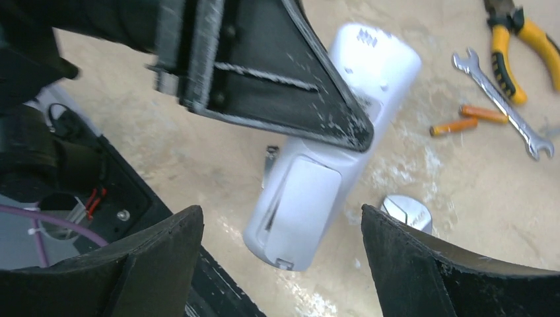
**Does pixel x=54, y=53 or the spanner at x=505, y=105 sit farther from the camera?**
spanner at x=505, y=105

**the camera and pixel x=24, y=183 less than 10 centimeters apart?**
No

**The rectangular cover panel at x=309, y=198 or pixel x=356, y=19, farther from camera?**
pixel x=356, y=19

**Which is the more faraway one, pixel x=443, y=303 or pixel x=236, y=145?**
pixel x=236, y=145

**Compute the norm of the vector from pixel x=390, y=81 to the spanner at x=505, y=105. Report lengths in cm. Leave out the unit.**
23.3

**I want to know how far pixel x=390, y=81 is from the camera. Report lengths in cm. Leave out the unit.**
13.3

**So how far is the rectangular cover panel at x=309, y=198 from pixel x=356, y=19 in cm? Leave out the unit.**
27.6

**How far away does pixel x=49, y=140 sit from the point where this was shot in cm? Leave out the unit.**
28.9

